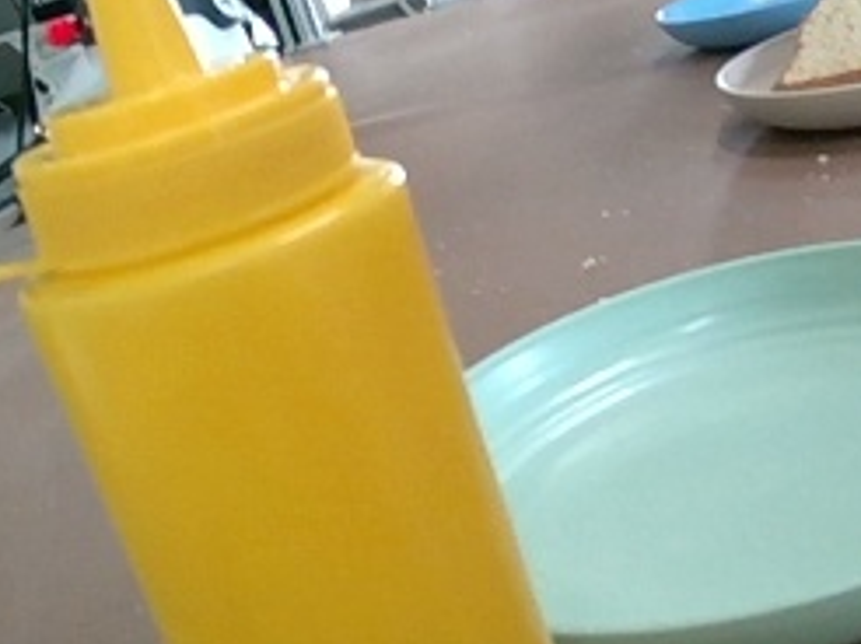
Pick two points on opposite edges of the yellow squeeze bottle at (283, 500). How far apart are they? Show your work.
Actual size ≈ 4.4 cm
Opposite edges: (126, 551), (479, 437)
Apparent size = √((479 − 126)² + (551 − 437)²) = 371 px
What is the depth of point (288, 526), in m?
0.151
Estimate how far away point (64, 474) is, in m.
0.504
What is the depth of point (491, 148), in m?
0.832
